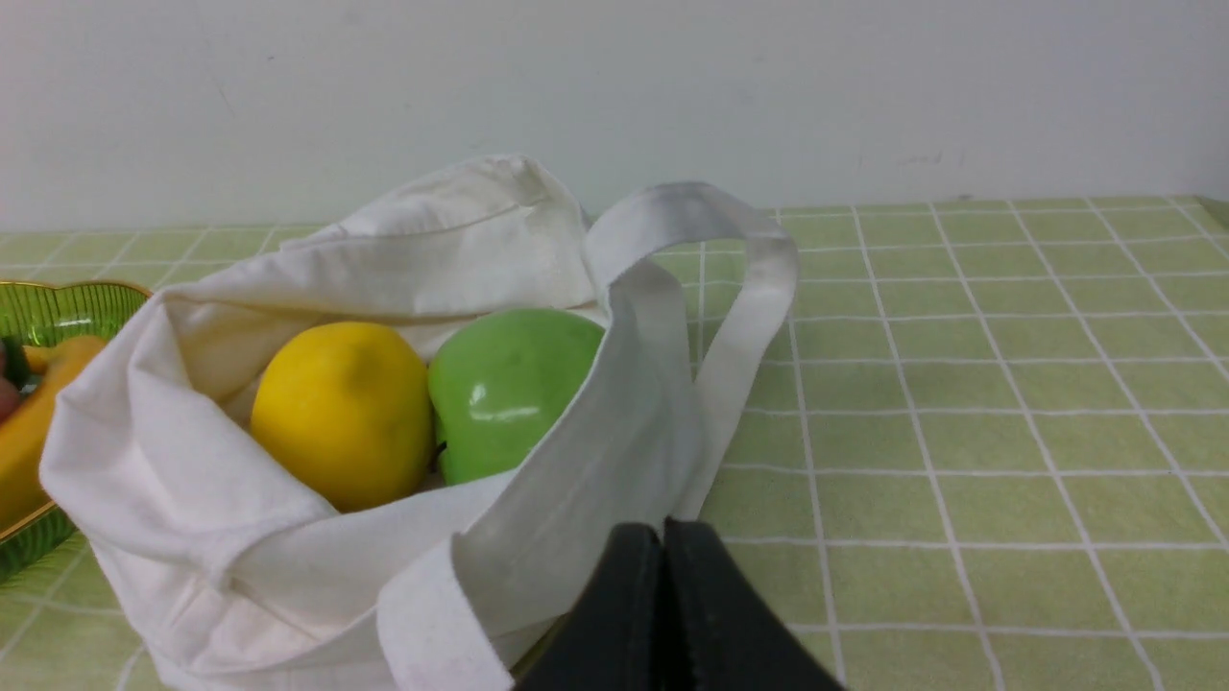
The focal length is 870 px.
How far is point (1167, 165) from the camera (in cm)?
55.8
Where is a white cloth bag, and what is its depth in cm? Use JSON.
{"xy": [283, 593], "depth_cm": 25.5}
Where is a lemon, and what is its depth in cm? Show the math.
Position in the image: (343, 404)
Edge pixels: (285, 345), (420, 481)
Span in pixels = √((420 - 285)² + (481 - 345)²) = 192 px
Real span ≈ 6.9 cm
Distance from the camera = focal length × real span / span in pixels = 870 × 6.9 / 192 = 31.3 cm
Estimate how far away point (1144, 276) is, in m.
0.485
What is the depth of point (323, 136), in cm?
58.1
